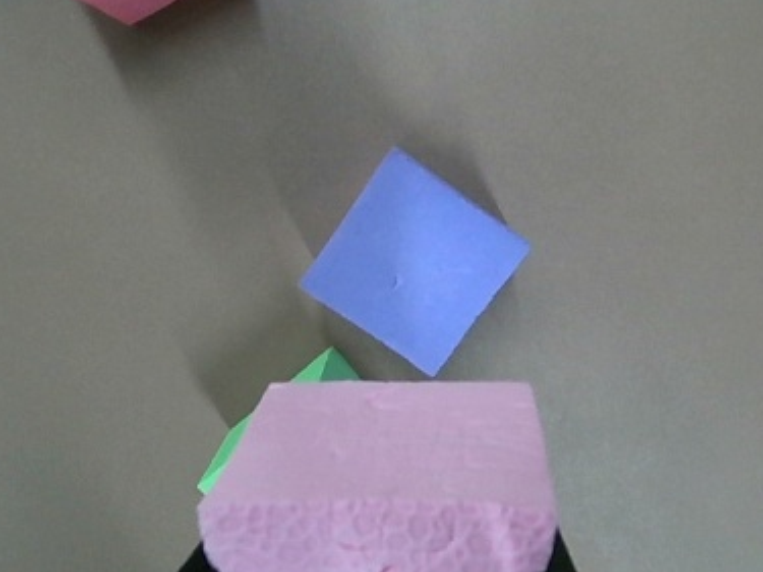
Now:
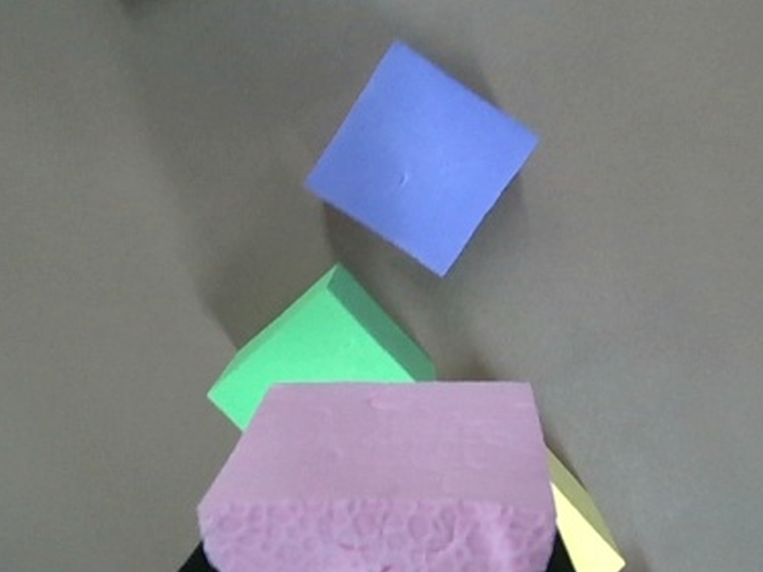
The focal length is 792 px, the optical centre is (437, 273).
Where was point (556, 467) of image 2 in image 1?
hidden
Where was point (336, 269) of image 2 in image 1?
[330, 352]
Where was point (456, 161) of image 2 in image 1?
[449, 267]
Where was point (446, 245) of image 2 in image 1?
[437, 348]
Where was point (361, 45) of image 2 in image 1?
[359, 136]
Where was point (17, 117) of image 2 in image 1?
[18, 197]
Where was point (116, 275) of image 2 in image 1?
[112, 354]
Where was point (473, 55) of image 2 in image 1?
[469, 148]
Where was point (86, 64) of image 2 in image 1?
[88, 148]
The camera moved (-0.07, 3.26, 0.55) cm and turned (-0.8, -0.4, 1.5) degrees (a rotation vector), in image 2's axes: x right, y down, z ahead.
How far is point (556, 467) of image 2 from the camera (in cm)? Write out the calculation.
Match in image 1: hidden, so can't triangulate
Depth ≈ 34.3 cm
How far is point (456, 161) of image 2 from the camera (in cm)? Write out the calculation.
Match in image 1: (449, 267)
Lens distortion: small
Corrected for the turn = (449, 267) rotated by (0.8, 0.4, -1.5) degrees = (454, 256)
Disparity in y = 256 - 161 = 95 px
Pixels from centre = 256 - 273 = -17 px
Depth = (focal length * move down - pixels from centre * move ahead) / disparity = (792 * 3.26 - (-17) * 0.55) / 95 = (2581.92 - (-9.35)) / 95 = 2591.27 / 95 = 27.3 cm
